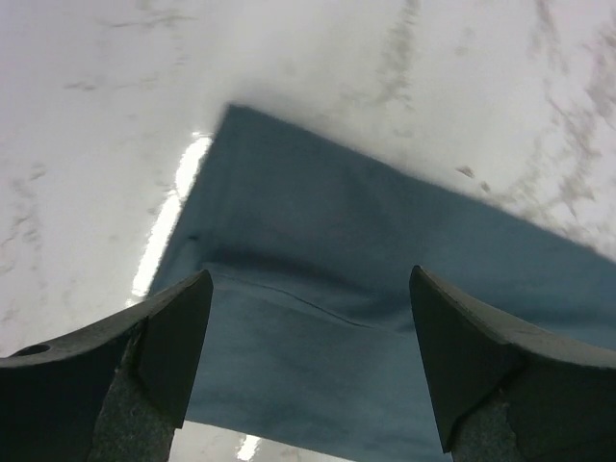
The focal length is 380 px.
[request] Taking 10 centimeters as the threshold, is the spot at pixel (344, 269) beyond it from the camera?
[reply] yes
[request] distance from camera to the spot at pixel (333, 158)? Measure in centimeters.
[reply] 25.1 centimeters
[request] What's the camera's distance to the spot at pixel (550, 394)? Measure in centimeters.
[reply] 6.2 centimeters
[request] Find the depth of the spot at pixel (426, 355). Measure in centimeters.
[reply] 12.9 centimeters
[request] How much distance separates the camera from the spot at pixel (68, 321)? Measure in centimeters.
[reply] 24.9 centimeters
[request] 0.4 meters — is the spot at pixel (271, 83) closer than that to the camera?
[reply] yes
